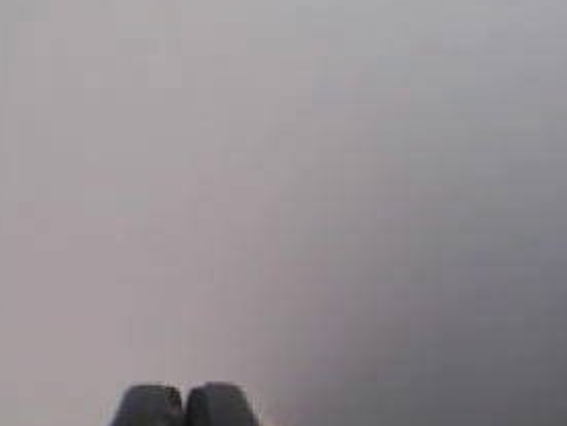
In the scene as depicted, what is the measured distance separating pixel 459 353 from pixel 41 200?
392 mm

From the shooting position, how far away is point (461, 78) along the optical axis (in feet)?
2.661

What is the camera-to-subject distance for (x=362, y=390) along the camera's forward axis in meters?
0.848

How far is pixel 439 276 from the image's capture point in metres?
0.851

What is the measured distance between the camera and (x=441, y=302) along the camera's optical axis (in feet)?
2.818

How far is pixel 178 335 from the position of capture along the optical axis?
2.501ft

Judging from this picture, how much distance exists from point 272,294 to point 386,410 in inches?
6.21

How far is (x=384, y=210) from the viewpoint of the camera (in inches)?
31.96

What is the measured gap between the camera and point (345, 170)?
787mm

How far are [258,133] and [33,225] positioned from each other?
179 millimetres

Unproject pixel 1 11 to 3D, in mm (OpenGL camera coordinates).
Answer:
(-185, 133, -642)

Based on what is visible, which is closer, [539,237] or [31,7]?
[31,7]

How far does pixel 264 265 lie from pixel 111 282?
122 millimetres

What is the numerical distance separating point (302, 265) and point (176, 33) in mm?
212

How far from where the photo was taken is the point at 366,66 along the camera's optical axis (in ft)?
2.528

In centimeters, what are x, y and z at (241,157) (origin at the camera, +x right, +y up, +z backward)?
(-3.1, 4.1, -74.6)

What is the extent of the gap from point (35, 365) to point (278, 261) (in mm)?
200

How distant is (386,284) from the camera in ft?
2.725

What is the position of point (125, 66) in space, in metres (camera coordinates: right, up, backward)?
(-0.109, 0.102, -0.688)
